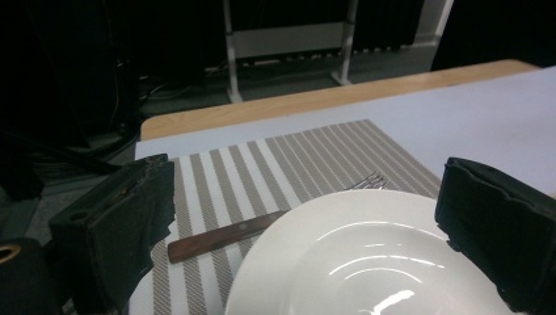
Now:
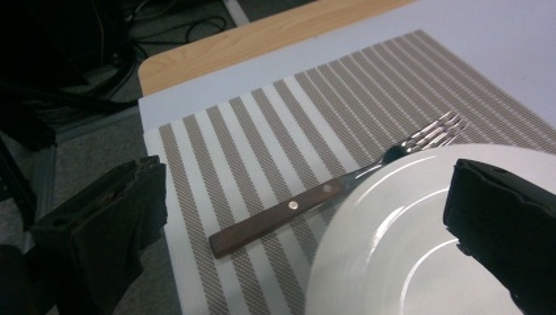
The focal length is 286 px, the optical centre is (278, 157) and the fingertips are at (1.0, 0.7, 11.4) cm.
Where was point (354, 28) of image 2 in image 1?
[318, 113]
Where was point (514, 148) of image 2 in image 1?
[417, 196]
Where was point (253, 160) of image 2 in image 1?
[219, 195]
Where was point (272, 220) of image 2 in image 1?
[223, 236]
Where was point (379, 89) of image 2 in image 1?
[329, 155]
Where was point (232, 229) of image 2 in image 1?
[189, 239]
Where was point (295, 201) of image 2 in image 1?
[245, 224]
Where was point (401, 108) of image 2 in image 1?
[344, 169]
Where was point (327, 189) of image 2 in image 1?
[272, 217]
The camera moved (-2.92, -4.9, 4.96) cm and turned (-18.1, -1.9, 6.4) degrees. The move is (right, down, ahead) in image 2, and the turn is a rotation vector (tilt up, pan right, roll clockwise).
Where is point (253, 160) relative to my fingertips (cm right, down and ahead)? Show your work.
In image 1: (219, 195)
Lens distortion: small
With the camera's turn undone = (219, 195) rotated by (18.1, 1.9, -6.4) degrees = (228, 110)
Disparity in y = 110 − 160 = -50 px
Pixels from centre = 110 − 157 = -47 px
Depth = (focal length × move down − pixels from centre × move ahead) / disparity = (286 × (-4.9) − (-47) × 4.96) / (-50) = (-1401.4 − (-233.12)) / (-50) = -1168.28 / (-50) = 23.4 cm
Right of the camera = (x − centre x) × depth / focal length = (253 − 278) × 23.4 / 286 = -2.0 cm
Down from the camera = (y − centre y) × depth / focal length = (160 − 157) × 23.4 / 286 = 0.2 cm
From the fingertips = (right, down, depth) − fingertips = (-2.0, 0.2, 23.4) − (1.0, 0.7, 11.4) = (-3.0, -0.5, 12.0) cm
Between the fingers? no
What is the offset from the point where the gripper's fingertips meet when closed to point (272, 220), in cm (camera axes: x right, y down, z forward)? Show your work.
In image 1: (223, 236)
Lens distortion: small
With the camera's turn undone = (223, 236) rotated by (18.1, 1.9, -6.4) degrees = (239, 149)
Disparity in y = 149 − 220 = -71 px
Pixels from centre = 149 − 157 = -8 px
Depth = (focal length × move down − pixels from centre × move ahead) / disparity = (286 × (-4.9) − (-8) × 4.96) / (-71) = (-1401.4 − (-39.68)) / (-71) = -1361.72 / (-71) = 19.2 cm
Right of the camera = (x − centre x) × depth / focal length = (272 − 278) × 19.2 / 286 = -0.4 cm
Down from the camera = (y − centre y) × depth / focal length = (220 − 157) × 19.2 / 286 = 4.2 cm
From the fingertips = (right, down, depth) − fingertips = (-0.4, 4.2, 19.2) − (1.0, 0.7, 11.4) = (-1.4, 3.5, 7.8) cm
Between the fingers? no
